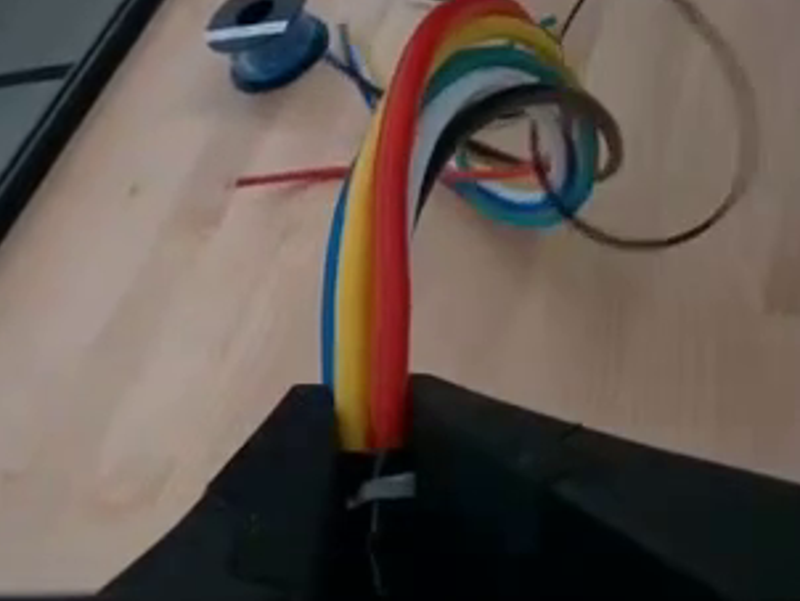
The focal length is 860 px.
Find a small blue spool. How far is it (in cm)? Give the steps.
Location: (266, 30)
Edge pixels: (231, 60), (306, 10)
Apparent size = sqrt((306 - 231)^2 + (60 - 10)^2) = 90 px
Physical size ≈ 5.3 cm
Distance from the camera = focal length * physical size / apparent size = 860 * 5.3 / 90 = 50.6 cm
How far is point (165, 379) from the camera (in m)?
0.40
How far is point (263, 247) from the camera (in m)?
0.43
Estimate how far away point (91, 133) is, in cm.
57.2
